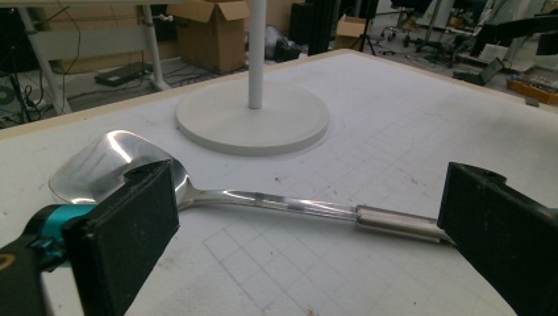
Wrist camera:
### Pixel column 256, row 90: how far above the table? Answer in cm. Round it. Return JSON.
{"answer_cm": 4}

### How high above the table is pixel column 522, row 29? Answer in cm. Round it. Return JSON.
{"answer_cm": 13}

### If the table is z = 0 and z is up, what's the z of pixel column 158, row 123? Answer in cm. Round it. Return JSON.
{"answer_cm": 0}

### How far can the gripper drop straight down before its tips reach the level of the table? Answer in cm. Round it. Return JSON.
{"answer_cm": 12}

